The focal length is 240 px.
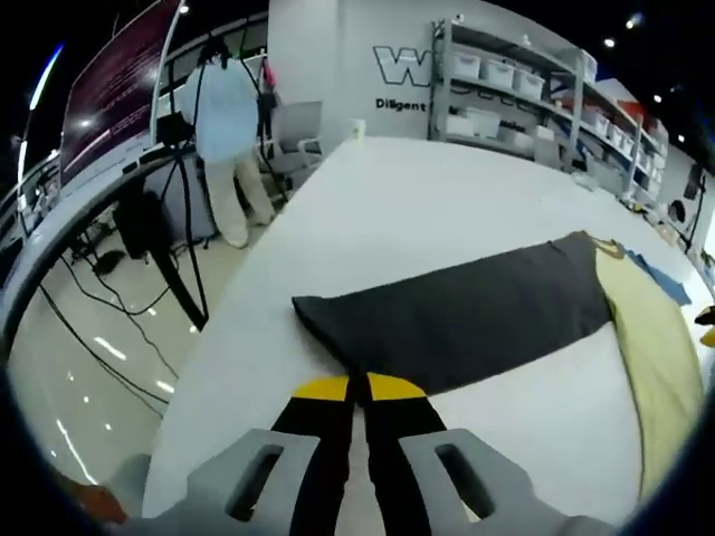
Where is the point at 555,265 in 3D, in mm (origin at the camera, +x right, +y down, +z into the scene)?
(232, -2, 214)

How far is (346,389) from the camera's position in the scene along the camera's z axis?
9.0cm

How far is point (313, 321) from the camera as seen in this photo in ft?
0.518

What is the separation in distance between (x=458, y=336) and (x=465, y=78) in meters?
2.134

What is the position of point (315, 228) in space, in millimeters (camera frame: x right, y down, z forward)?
(-56, -46, 277)

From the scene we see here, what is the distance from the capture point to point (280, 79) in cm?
168.1

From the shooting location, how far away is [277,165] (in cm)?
169.2

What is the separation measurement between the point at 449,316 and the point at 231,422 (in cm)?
16.8

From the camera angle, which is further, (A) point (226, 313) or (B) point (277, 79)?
(B) point (277, 79)

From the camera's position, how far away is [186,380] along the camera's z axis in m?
0.121

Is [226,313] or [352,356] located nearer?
[352,356]

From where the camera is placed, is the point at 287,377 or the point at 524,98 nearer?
the point at 287,377

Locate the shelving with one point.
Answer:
(525,84)

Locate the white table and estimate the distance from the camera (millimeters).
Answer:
[425,212], 310 millimeters

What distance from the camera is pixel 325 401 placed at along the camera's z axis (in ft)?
0.261

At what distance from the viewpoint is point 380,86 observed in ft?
6.278

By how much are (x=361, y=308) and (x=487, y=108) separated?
2841mm

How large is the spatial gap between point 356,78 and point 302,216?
95.43 inches

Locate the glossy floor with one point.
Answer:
[85,377]

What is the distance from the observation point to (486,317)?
0.544 ft
